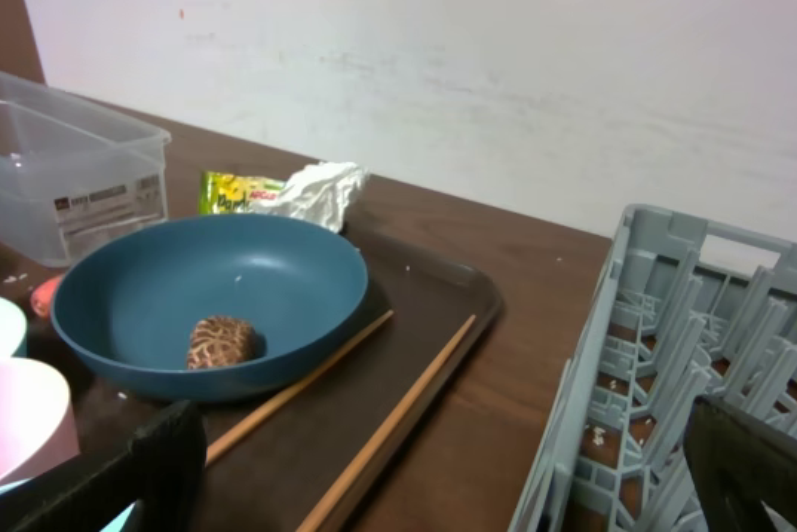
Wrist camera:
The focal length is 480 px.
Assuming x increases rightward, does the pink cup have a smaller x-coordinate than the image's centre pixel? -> yes
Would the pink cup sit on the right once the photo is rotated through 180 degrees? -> yes
